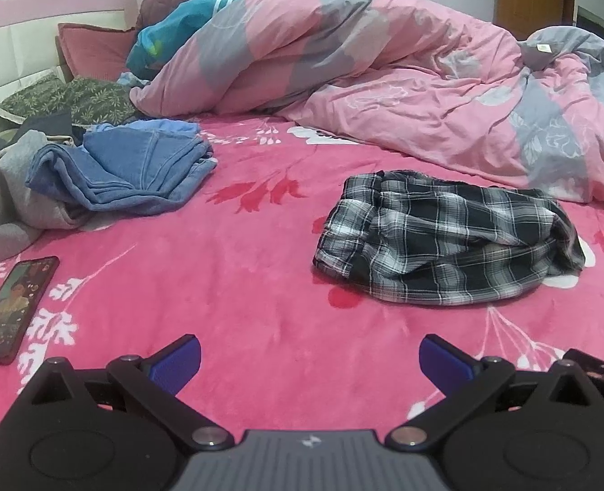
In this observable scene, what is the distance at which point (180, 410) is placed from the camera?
2.70 inches

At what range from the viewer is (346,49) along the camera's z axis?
65.7 cm

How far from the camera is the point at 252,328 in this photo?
27.3 centimetres

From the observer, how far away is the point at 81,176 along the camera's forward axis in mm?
371

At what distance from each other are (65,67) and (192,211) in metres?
0.957

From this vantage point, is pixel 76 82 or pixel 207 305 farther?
pixel 76 82

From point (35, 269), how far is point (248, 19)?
0.636m

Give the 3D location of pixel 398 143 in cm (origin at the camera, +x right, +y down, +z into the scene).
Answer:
(18.5, -19.7, 61.0)

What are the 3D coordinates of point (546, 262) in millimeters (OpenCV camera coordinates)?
(279, 16, 312)

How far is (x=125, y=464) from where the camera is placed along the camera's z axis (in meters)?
0.047

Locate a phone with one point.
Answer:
(13, 308)

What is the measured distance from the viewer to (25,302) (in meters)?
0.267

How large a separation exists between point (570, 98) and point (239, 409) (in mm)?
816

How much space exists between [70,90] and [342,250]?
0.893 m

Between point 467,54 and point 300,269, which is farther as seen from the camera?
point 467,54

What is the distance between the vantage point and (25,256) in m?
0.345

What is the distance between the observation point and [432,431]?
0.060m

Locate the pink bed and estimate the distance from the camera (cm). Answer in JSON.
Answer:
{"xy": [234, 292], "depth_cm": 30.9}

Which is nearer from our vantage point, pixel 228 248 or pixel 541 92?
pixel 228 248

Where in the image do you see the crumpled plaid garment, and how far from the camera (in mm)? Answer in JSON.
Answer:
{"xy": [447, 249], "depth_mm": 309}
